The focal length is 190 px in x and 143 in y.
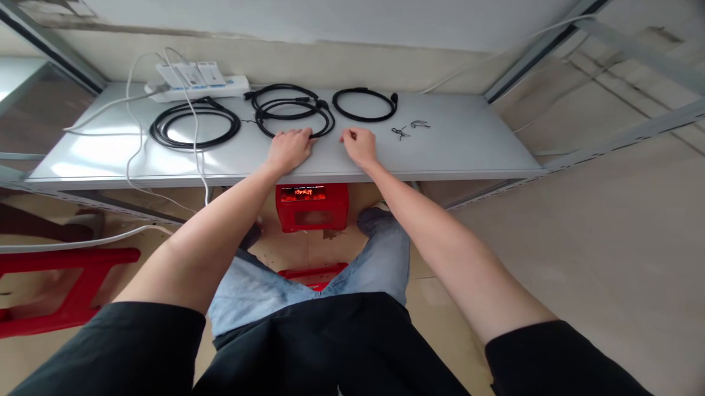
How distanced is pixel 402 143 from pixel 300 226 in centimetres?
69.7

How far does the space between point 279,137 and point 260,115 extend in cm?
11.9

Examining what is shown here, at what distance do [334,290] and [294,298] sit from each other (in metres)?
0.105

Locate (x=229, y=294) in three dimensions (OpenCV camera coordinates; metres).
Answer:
(-0.287, 0.300, 0.430)

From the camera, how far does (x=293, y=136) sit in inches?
14.45

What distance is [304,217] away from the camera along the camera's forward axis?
3.420 ft

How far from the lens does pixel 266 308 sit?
0.430m

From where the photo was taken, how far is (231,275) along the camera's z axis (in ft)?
1.516

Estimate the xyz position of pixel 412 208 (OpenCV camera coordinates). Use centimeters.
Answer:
(8.4, 2.0, 27.7)

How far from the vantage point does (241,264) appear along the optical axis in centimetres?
49.6

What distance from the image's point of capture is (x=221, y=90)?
44.1 cm

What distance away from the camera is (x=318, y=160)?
0.418m

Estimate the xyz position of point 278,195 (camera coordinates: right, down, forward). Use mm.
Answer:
(-266, -11, 667)

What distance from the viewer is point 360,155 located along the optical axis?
0.370 m

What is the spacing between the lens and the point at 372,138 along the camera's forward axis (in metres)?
0.385
